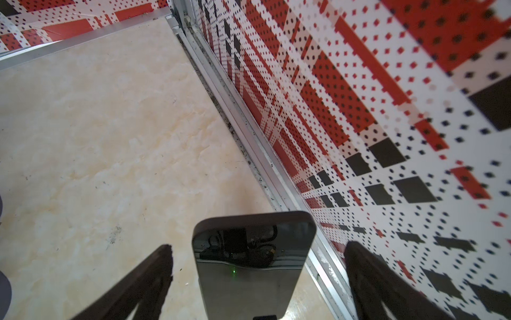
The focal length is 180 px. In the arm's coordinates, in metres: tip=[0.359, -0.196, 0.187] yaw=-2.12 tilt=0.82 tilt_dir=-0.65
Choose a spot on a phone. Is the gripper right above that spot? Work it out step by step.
Phone: at (253, 276)
Where the gripper would land: (255, 255)
Error right in the picture ≈ 0.001 m
Error up in the picture ≈ -0.015 m
Picture right, in the arm's axes = (cos(yaw), sin(yaw)) = (cos(-2.12), sin(-2.12)) = (-0.522, -0.853)
Picture up, in the arm's axes = (-sin(yaw), cos(yaw)) = (0.853, -0.522)
Move = error right × picture right + error up × picture up = 0.001 × (-0.522, -0.853) + (-0.015) × (0.853, -0.522) = (-0.013, 0.007) m
New position = tip + move = (0.359, -0.196) + (-0.013, 0.007) = (0.346, -0.189) m
Distance to move = √((-0.013)² + 0.007²) = 0.015 m
Lined up (within 0.02 m)? 0.015 < 0.02, so yes
